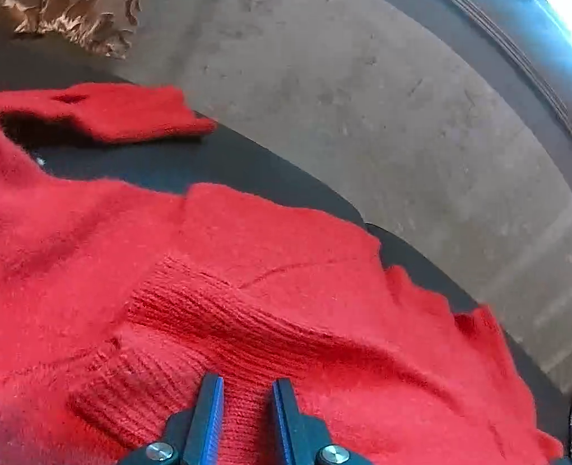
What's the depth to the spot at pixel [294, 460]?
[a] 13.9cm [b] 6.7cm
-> b
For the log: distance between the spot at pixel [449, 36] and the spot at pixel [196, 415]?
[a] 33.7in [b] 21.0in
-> b
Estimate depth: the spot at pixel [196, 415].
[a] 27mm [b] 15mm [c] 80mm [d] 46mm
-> c
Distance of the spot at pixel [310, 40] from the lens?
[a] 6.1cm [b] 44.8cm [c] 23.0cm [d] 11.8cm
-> b
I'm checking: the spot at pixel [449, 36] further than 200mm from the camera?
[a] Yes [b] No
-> a
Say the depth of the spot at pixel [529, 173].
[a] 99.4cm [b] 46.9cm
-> b
